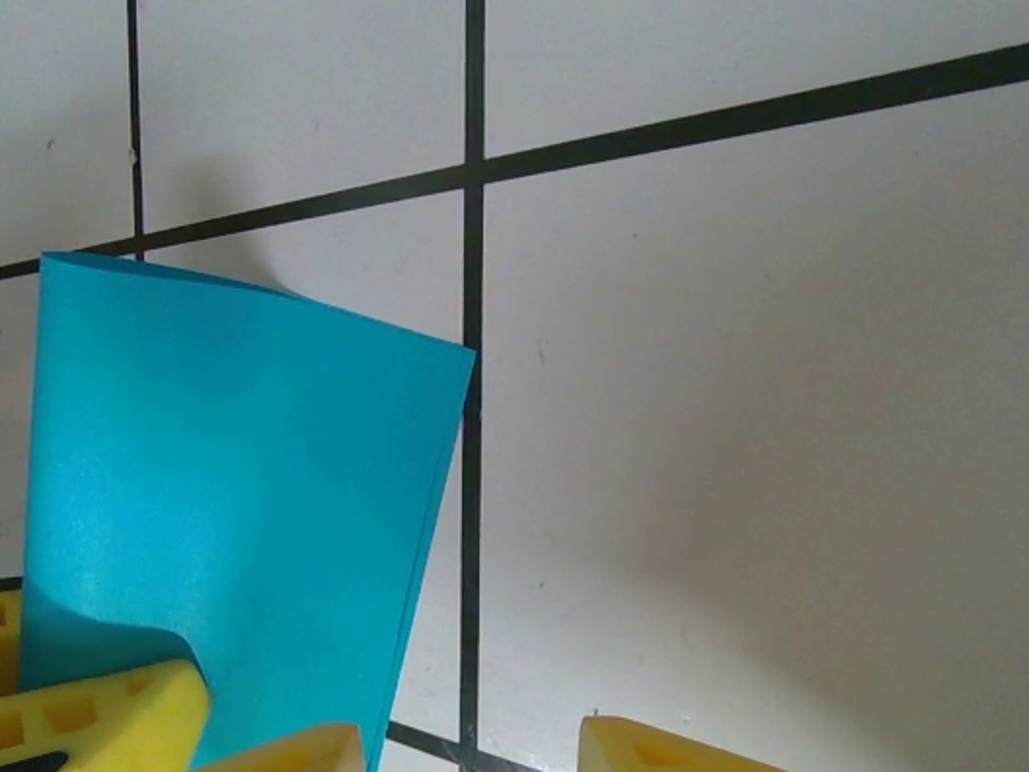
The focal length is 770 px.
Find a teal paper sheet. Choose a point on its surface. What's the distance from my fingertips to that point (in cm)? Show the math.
Where the fingertips would meet: at (468, 760), depth ≈ 9.3 cm
Teal paper sheet: at (242, 443), depth ≈ 15.3 cm
Forward = object depth − fingertip depth = 15.3 − 9.3 = 6.0 cm
Right of the fingertips ≈ -4.4 cm
Down from the fingertips ≈ -4.1 cm
Total distance = √(forward² + right² + down²) = √(6.0² + (-4.4)² + (-4.1)²) = 8.5 cm
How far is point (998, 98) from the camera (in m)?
0.085
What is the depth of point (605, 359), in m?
0.115
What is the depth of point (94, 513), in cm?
15.2
